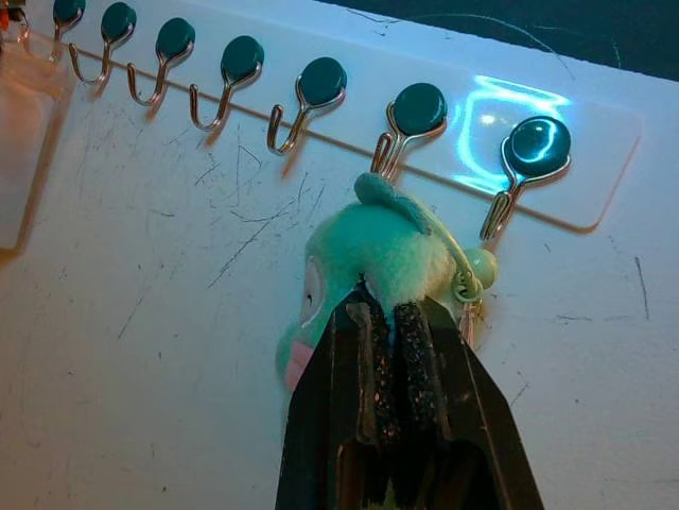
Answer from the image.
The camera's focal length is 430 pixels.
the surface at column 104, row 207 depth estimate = 21.5cm
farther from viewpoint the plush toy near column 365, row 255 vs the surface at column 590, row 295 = the surface at column 590, row 295
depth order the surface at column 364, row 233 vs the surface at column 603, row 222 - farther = the surface at column 603, row 222
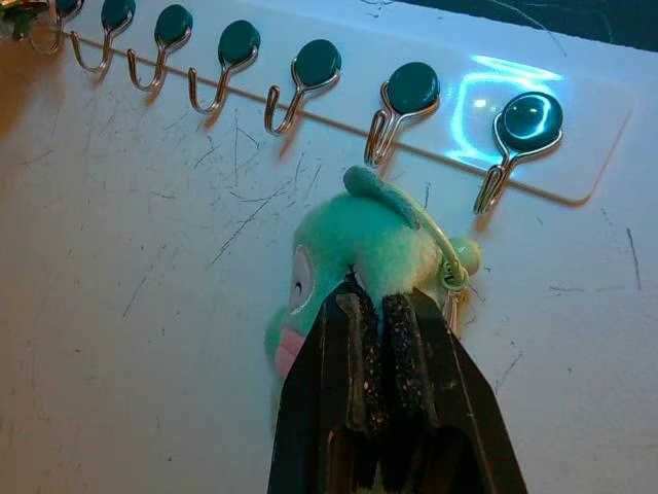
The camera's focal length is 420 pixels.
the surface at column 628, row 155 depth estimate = 13.1cm
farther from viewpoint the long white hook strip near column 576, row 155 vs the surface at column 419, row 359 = the long white hook strip near column 576, row 155
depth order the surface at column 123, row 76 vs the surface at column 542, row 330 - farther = the surface at column 123, row 76
